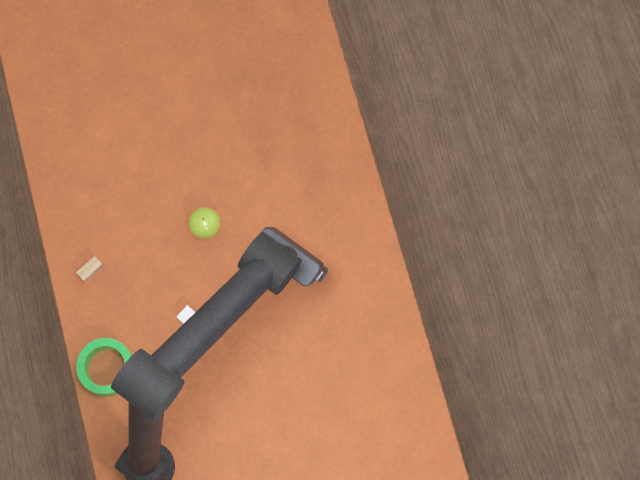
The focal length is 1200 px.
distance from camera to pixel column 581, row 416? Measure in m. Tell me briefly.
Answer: It's about 3.06 m away.
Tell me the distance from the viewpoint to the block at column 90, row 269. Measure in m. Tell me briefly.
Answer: About 2.34 m from the camera.
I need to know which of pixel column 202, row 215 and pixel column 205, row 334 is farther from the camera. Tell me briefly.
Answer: That would be pixel column 202, row 215.
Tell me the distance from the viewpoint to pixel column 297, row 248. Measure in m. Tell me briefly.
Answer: Maybe 2.08 m.
